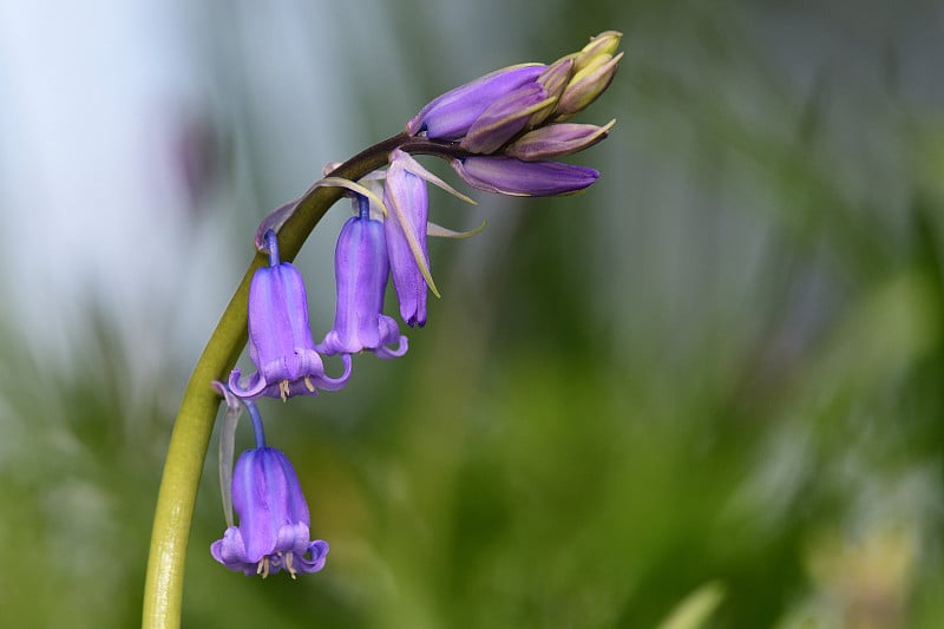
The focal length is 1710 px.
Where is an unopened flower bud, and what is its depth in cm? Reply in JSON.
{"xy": [523, 176], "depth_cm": 22.0}
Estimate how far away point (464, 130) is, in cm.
22.2
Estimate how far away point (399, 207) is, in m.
0.221
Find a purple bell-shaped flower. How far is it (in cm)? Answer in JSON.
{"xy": [282, 336], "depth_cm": 22.6}
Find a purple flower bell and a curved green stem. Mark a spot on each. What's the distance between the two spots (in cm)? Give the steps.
Purple flower bell: pixel (269, 515), depth ≈ 23.3 cm
Curved green stem: pixel (209, 399), depth ≈ 22.5 cm
Gap across the image ≈ 1.8 cm
Depth gap = 23.3 - 22.5 = 0.8 cm
Total distance = √(gap across the image² + depth gap²) = √(1.8² + 0.8²) = 2.0 cm
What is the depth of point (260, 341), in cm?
22.4
